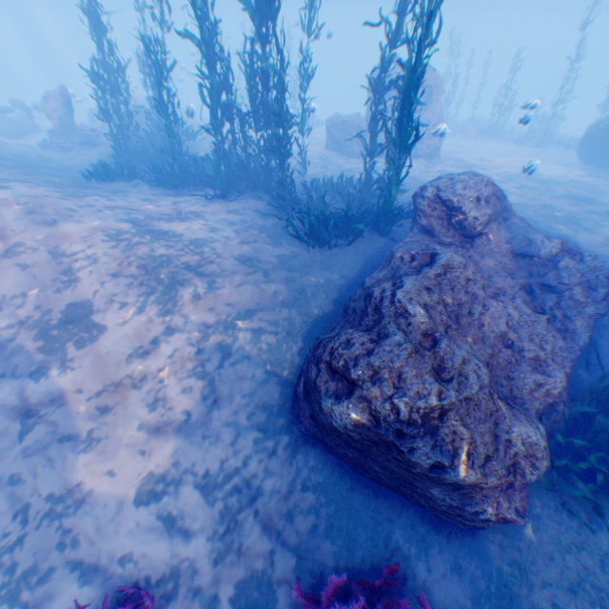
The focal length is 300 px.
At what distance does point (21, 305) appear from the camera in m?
5.82

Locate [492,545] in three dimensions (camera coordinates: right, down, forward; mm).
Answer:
(2455, 3152, 3979)

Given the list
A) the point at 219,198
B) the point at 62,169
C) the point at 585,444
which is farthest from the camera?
the point at 62,169

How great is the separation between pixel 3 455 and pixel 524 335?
824cm

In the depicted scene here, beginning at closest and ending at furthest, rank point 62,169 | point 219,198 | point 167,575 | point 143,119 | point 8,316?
point 167,575, point 8,316, point 219,198, point 62,169, point 143,119

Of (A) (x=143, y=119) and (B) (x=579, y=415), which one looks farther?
(A) (x=143, y=119)

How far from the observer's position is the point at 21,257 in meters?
6.22

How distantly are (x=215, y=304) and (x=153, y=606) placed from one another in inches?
174

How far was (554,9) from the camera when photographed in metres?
41.7

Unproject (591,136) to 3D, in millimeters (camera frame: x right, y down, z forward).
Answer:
(15134, -8859, 16062)

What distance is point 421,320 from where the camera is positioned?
4.14 metres

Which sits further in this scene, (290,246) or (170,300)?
(290,246)

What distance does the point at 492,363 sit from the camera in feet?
15.6

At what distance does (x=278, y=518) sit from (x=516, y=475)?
3.20m

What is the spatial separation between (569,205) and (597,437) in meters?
10.1

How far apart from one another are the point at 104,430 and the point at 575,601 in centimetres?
653

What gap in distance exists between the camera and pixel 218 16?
173 feet

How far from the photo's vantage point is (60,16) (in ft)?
187

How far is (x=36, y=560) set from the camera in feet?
12.7

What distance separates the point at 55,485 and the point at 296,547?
349cm

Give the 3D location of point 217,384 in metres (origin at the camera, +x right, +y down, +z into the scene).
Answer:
(-1.50, 1.39, 5.25)

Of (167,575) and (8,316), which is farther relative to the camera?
(8,316)

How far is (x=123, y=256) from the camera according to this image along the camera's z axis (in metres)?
6.70
